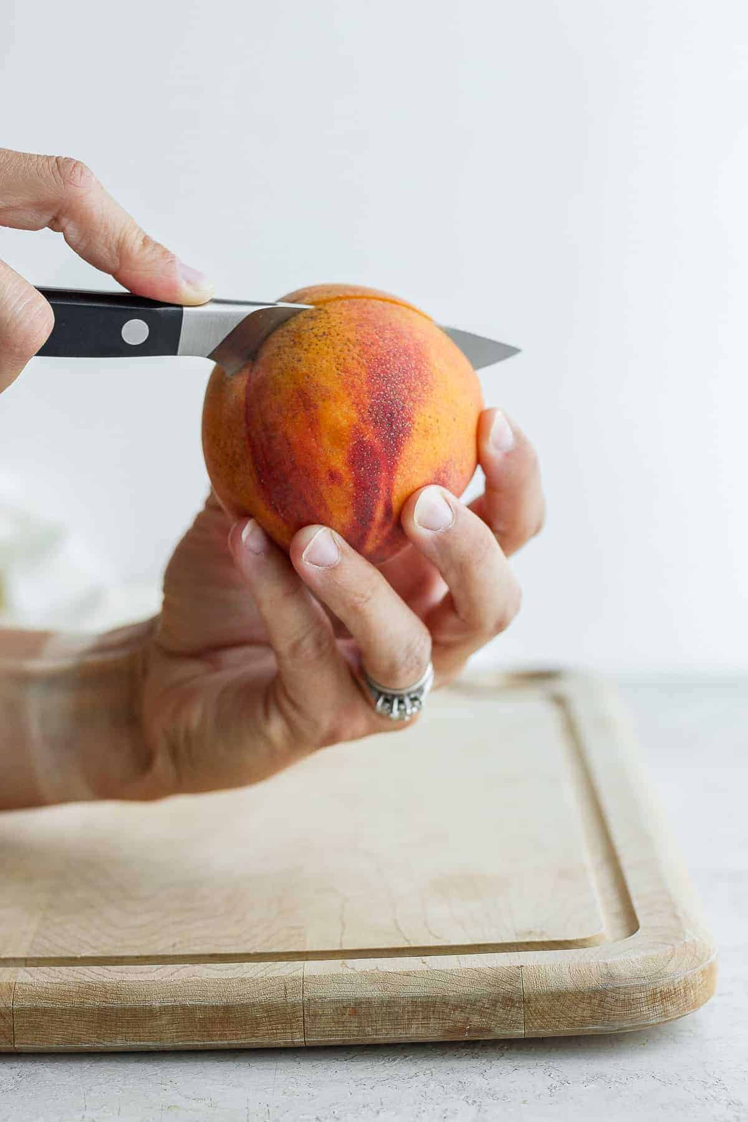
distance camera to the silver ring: 47.0 cm
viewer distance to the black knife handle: 42.6 cm
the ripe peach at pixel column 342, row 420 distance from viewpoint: 41.5 cm
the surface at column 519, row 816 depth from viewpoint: 52.1 cm
